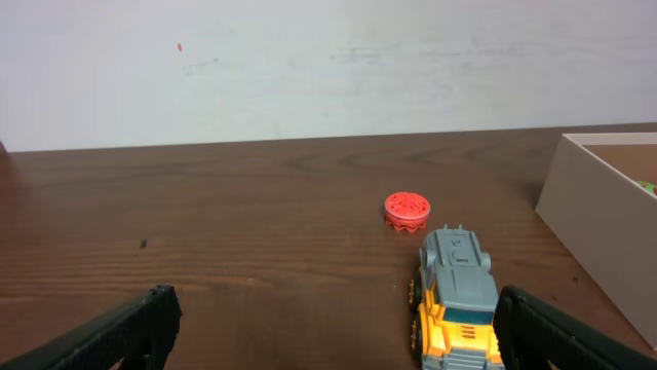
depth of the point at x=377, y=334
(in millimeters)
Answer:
The point at x=377, y=334 sits about 273 millimeters away.
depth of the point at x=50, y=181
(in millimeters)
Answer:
The point at x=50, y=181 sits about 510 millimeters away.
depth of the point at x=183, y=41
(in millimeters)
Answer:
The point at x=183, y=41 sits about 523 millimeters away.
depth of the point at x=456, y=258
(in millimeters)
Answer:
The point at x=456, y=258 sits about 248 millimeters away.
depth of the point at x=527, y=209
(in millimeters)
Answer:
The point at x=527, y=209 sits about 412 millimeters away.
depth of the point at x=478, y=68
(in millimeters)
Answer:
The point at x=478, y=68 sits about 565 millimeters away.
